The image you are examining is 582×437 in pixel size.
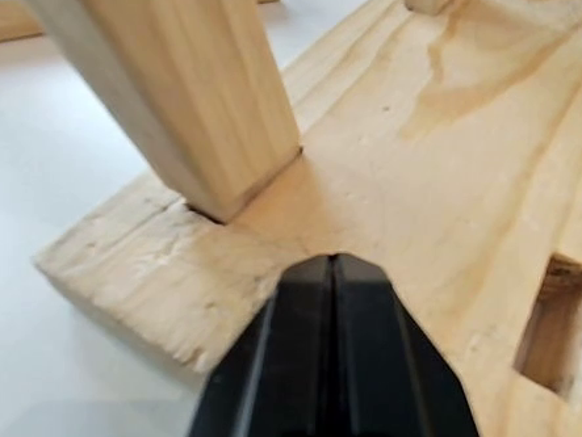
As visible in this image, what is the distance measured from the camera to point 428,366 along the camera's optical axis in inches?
2.41

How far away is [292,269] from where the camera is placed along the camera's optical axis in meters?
0.085

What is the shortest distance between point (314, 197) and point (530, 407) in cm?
7.4

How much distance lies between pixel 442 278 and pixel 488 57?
108 millimetres

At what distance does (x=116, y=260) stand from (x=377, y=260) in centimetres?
6.6

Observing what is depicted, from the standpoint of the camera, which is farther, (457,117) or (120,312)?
(457,117)

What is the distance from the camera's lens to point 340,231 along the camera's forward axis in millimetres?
107

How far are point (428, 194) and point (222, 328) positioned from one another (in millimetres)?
70

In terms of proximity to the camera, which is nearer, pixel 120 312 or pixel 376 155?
pixel 120 312

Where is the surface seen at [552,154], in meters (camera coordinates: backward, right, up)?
(-0.127, 0.085, 0.021)

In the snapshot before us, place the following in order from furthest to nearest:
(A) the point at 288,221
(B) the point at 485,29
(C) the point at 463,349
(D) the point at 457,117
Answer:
(B) the point at 485,29 > (D) the point at 457,117 > (A) the point at 288,221 > (C) the point at 463,349

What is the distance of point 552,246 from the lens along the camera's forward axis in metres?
0.104

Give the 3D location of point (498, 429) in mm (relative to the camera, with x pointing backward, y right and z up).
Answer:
(-76, 43, -44)

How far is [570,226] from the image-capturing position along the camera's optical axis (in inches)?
4.28

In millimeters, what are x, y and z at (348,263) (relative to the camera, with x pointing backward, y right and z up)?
(-89, 13, -10)

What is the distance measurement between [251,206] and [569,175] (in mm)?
99

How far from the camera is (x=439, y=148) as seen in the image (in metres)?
0.128

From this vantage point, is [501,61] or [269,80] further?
[501,61]

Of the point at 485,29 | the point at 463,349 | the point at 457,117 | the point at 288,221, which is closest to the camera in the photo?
the point at 463,349

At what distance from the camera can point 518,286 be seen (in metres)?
0.097

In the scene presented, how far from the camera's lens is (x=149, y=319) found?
9.2 cm

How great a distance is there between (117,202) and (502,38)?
162mm

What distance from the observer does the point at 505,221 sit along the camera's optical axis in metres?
0.110
